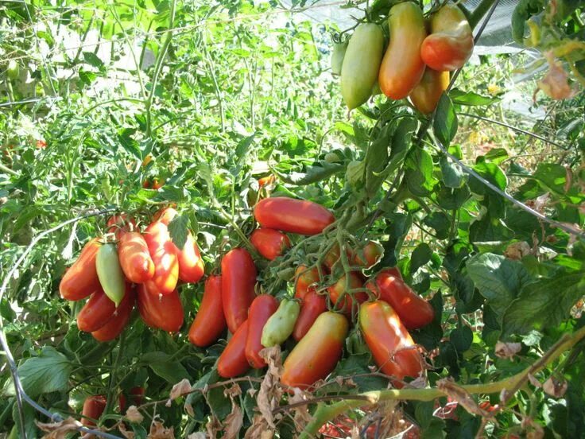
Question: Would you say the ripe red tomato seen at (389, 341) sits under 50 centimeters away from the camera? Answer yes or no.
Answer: no

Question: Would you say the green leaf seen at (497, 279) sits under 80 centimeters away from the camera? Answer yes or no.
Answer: no

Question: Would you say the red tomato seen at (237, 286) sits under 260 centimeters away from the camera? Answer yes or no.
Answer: yes

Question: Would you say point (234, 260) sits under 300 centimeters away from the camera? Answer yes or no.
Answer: yes

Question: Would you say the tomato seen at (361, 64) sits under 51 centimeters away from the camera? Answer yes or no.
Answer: no

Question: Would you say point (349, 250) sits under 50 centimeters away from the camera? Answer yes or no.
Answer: no

